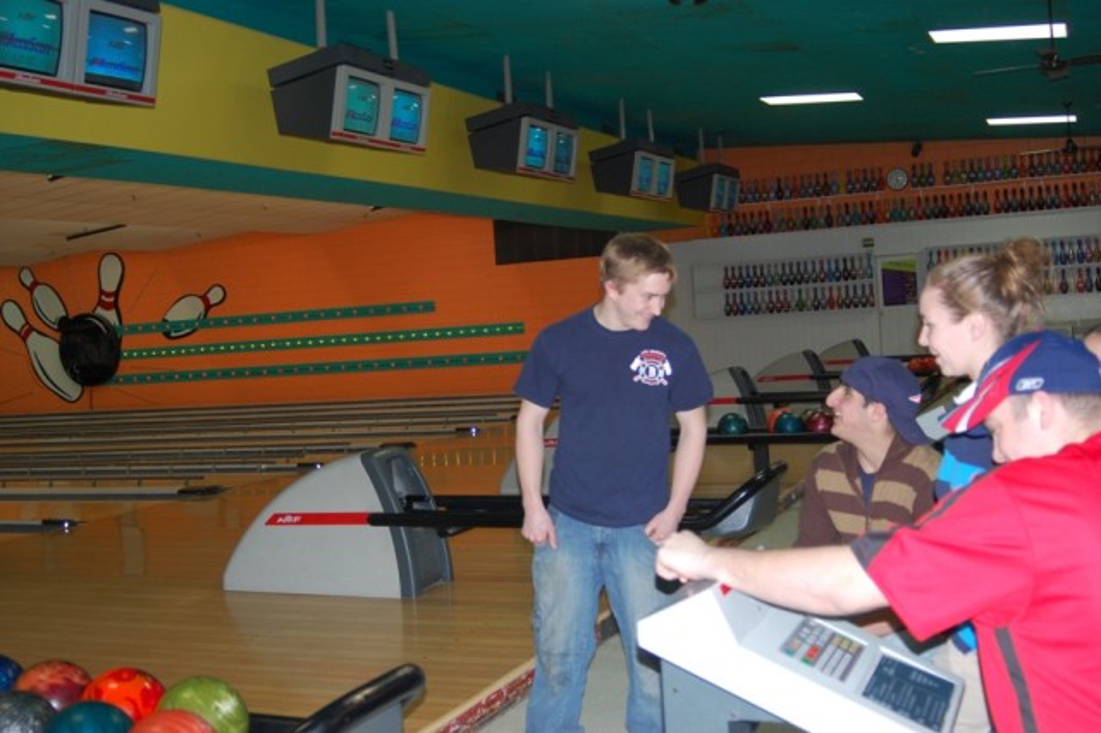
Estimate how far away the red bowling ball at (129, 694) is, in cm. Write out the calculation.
Endpoints: (92, 679), (157, 708)
Real size: about 12.8 cm
Size in the image = sqrt((157 - 92)^2 + (708 - 679)^2) = 71 px
Focal length: about 1200 px
Depth = focal length * real size / size in the image = 1200 * 12.8 / 71 = 216.3 cm
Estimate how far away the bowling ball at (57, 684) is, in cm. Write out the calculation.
Endpoints: (24, 670), (81, 698)
Real size: about 12.0 cm
Size in the image = sqrt((81 - 24)^2 + (698 - 670)^2) = 64 px
Depth = focal length * real size / size in the image = 1200 * 12.0 / 64 = 225.0 cm
